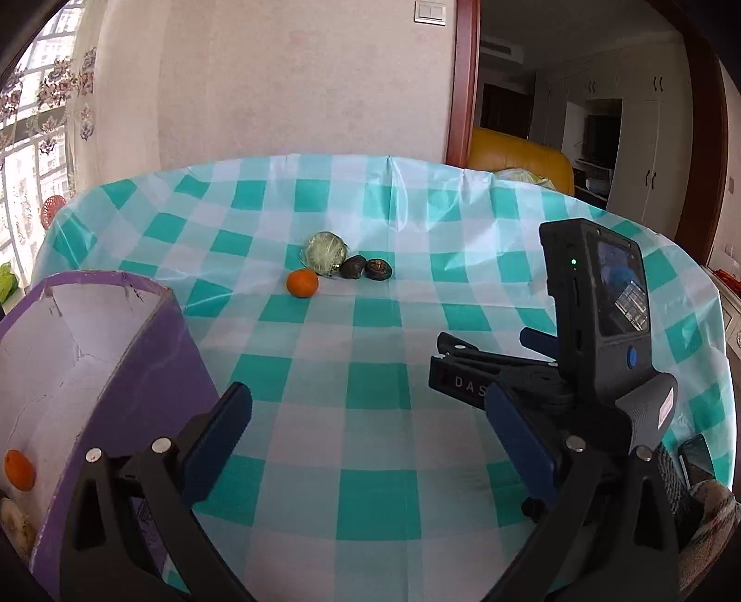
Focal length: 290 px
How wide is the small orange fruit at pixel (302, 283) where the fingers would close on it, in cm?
4.2cm or so.
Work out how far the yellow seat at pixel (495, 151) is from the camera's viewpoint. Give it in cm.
Somewhere near 116.8cm.
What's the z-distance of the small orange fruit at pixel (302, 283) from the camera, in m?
Its depth is about 0.350m.
